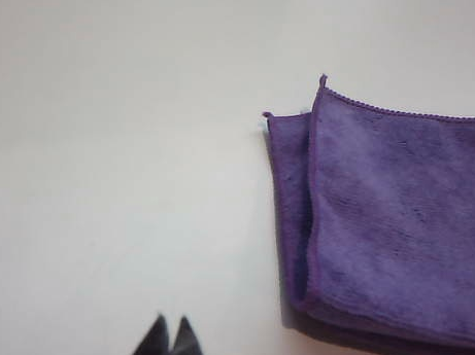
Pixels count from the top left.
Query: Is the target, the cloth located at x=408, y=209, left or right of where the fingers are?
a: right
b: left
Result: a
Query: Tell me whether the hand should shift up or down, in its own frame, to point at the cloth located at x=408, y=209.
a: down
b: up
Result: a
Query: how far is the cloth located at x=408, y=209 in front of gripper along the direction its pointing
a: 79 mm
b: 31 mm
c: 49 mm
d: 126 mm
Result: d
